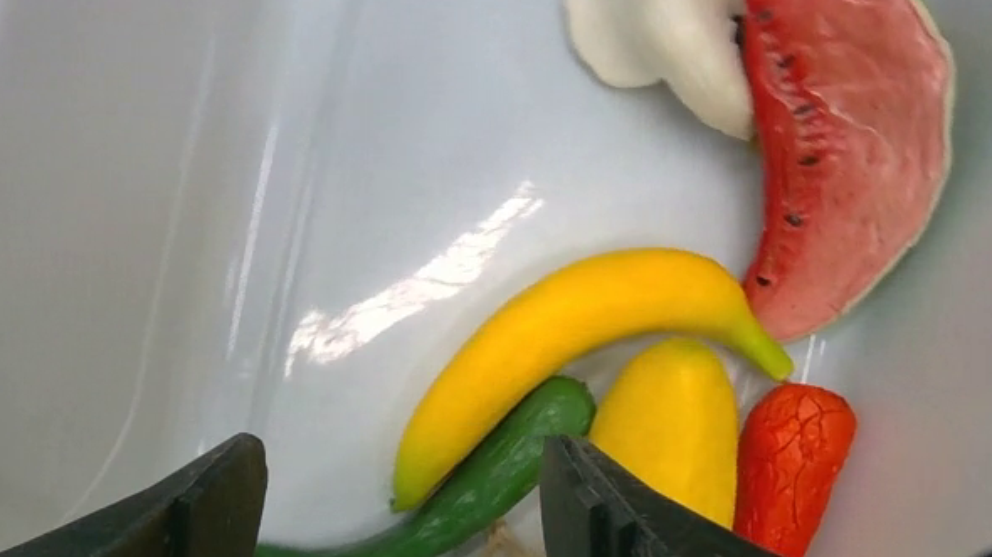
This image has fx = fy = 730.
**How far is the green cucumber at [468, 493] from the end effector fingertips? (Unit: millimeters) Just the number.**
137

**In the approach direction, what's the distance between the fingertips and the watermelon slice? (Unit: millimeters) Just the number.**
134

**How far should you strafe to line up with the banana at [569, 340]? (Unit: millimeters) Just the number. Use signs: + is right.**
58

